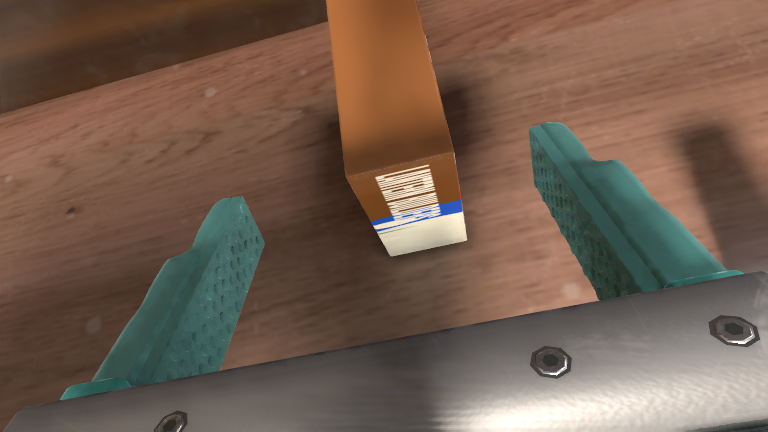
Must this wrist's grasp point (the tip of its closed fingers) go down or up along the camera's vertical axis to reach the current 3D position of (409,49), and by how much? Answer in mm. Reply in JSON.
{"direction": "up", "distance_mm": 76}

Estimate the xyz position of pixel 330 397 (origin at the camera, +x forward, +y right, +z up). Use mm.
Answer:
(61, -7, -23)

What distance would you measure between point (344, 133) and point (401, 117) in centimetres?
2.8

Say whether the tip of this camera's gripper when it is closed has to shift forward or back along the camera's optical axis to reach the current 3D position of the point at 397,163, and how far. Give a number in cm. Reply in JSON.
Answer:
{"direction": "forward", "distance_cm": 5.9}

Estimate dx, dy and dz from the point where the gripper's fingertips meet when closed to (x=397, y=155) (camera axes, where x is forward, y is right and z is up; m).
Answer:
(0.061, 0.005, 0.019)

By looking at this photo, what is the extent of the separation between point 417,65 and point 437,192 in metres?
0.063

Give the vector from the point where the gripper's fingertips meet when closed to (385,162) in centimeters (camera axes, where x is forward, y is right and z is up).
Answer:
(6.1, 0.0, 1.5)

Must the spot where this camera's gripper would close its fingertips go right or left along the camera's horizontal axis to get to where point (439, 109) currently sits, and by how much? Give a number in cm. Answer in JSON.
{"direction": "right", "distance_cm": 2.5}

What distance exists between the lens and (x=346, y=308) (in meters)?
0.293

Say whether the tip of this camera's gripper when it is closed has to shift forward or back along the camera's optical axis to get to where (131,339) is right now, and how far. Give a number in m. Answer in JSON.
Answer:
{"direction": "back", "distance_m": 0.050}

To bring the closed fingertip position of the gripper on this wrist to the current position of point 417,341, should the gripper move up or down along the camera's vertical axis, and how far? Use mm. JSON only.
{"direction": "down", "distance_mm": 26}

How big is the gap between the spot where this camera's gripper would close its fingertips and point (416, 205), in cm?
9.5

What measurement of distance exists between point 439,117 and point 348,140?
0.143 ft

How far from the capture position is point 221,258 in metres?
0.129

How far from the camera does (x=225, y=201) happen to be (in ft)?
0.492

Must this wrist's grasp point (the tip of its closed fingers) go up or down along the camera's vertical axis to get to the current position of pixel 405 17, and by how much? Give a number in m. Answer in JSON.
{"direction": "up", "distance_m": 0.096}

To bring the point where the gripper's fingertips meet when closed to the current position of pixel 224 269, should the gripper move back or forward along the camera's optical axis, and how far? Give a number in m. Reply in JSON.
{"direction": "back", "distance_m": 0.022}

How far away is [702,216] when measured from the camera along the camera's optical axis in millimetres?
271

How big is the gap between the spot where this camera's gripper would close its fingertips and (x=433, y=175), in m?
0.074

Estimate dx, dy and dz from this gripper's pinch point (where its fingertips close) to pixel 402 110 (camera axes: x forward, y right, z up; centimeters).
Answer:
(7.2, 0.8, 4.1)
